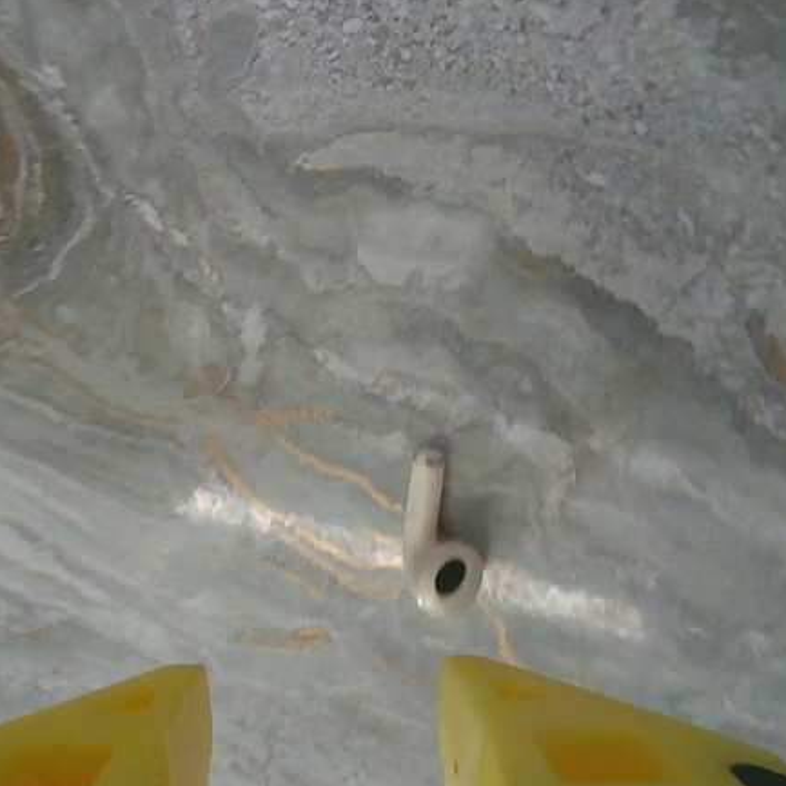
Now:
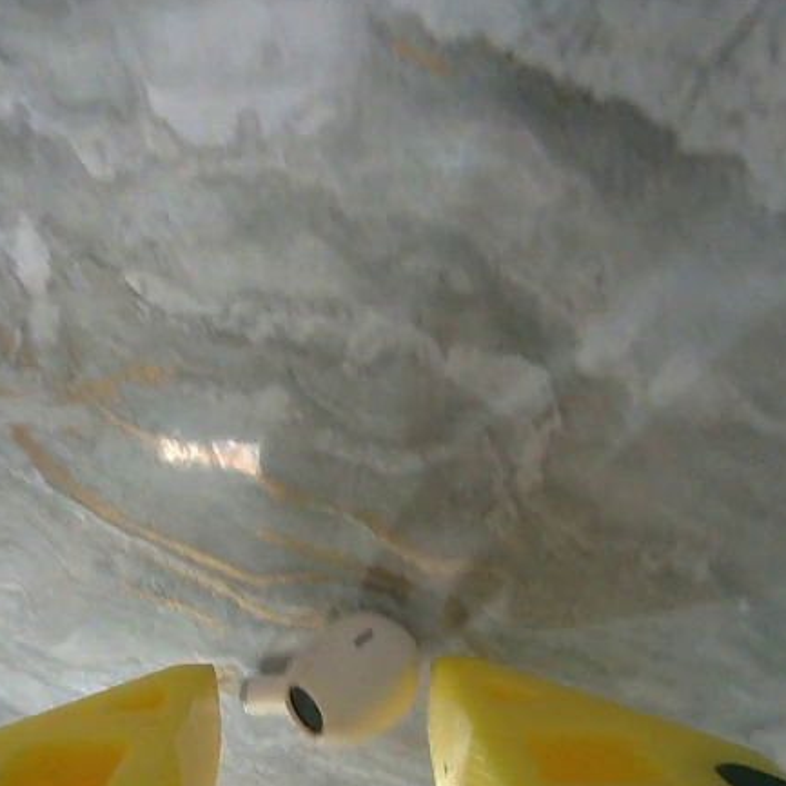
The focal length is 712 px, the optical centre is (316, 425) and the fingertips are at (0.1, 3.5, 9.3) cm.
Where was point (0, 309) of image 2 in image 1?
[221, 358]
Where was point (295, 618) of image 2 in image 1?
[377, 594]
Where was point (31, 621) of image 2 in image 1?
[172, 579]
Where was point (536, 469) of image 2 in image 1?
[556, 506]
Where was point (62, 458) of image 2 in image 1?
[236, 461]
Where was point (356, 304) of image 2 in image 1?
[460, 389]
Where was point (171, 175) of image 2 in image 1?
[360, 296]
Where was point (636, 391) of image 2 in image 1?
[622, 465]
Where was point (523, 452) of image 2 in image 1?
[549, 494]
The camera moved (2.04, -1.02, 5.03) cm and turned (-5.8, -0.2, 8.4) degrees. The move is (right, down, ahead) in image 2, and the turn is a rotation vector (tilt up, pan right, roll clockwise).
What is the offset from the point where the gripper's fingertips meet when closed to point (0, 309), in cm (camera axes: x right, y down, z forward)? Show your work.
Match in image 1: (221, 358)
Lens distortion: small
Without the rotation = (221, 358) rotated by (5.8, 0.2, -8.4) degrees = (208, 299)
Disparity in x = 208 - 0 = 208 px
Pixels from centre = 208 - 316 = -108 px
Depth = (focal length × move right - pixels from centre × move ahead) / disparity = (712 × 2.04 - (-108) × 5.03) / 208 = (1452.48 - (-543.24)) / 208 = 1995.72 / 208 = 9.6 cm
Right of the camera = (x - centre x) × depth / focal length = (0 - 316) × 9.6 / 712 = -4.3 cm
Down from the camera = (y - centre y) × depth / focal length = (309 - 425) × 9.6 / 712 = -1.6 cm
From the fingertips = (right, down, depth) - fingertips = (-4.3, -1.6, 9.6) - (0.1, 3.5, 9.3) = (-4.4, -5.1, 0.3) cm
Would closing now pinch that exact spot? no
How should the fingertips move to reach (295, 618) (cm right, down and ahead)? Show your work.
Match in image 1: (377, 594)
Lens distortion: small
Without the rotation = (377, 594) rotated by (5.8, 0.2, -8.4) degrees = (397, 509)
Disparity in y = 509 - 618 = -109 px
Pixels from centre = 509 - 425 = 84 px
Depth = (focal length × move down - pixels from centre × move ahead) / disparity = (712 × (-1.02) - 84 × 5.03) / (-109) = (-726.24 - 422.52) / (-109) = -1148.76 / (-109) = 10.5 cm
Right of the camera = (x - centre x) × depth / focal length = (295 - 316) × 10.5 / 712 = -0.3 cm
Down from the camera = (y - centre y) × depth / focal length = (618 - 425) × 10.5 / 712 = 2.8 cm
From the fingertips = (right, down, depth) - fingertips = (-0.3, 2.8, 10.5) - (0.1, 3.5, 9.3) = (-0.4, -0.7, 1.2) cm
Would closing now pinch that exact spot? maybe
